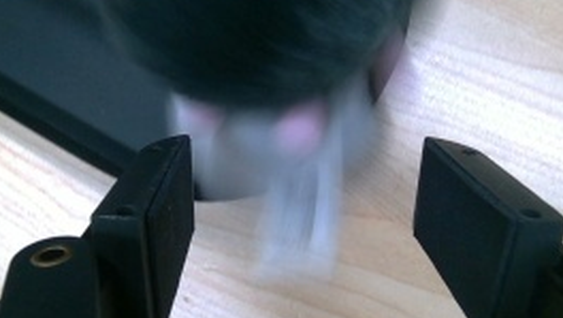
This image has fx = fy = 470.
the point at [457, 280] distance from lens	8.9 centimeters
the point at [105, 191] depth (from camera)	20.5 centimeters
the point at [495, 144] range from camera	19.7 centimeters
